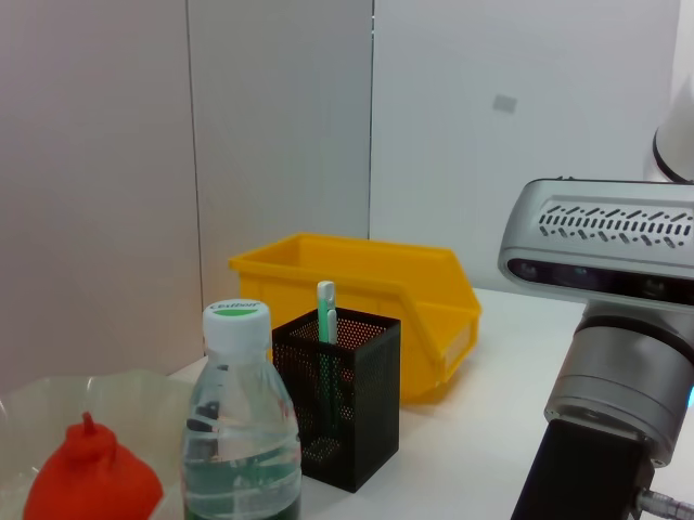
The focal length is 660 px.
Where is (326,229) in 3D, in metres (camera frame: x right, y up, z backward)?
(-0.018, 0.048, -0.927)

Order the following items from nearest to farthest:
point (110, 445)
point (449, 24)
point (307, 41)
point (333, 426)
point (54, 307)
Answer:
point (110, 445), point (333, 426), point (54, 307), point (307, 41), point (449, 24)

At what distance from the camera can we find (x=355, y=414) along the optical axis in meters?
0.46

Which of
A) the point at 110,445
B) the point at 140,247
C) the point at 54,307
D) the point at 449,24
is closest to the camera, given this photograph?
the point at 110,445

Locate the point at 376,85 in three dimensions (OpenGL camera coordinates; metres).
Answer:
(0.055, 0.266, -0.988)

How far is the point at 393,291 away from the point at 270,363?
0.836 feet

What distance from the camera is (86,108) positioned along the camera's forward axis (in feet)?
1.77

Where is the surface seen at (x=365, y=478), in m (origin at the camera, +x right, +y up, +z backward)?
(0.019, -0.158, -0.486)

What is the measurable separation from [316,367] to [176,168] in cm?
27.9

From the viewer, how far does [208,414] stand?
308 millimetres

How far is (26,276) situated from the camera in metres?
0.51

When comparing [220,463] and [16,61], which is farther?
[16,61]

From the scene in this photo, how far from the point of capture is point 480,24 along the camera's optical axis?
35.56 inches

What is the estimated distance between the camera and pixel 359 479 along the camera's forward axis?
1.564ft

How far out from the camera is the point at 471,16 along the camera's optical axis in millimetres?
906

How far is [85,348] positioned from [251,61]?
1.161ft

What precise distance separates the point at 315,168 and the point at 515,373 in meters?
0.38

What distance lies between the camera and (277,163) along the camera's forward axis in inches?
31.23

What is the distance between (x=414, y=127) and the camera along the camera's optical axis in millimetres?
981

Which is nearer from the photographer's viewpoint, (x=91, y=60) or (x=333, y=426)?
(x=333, y=426)

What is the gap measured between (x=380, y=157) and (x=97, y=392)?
2.006 ft

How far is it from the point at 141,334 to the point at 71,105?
0.719ft

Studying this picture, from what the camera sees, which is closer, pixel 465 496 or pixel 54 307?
pixel 465 496
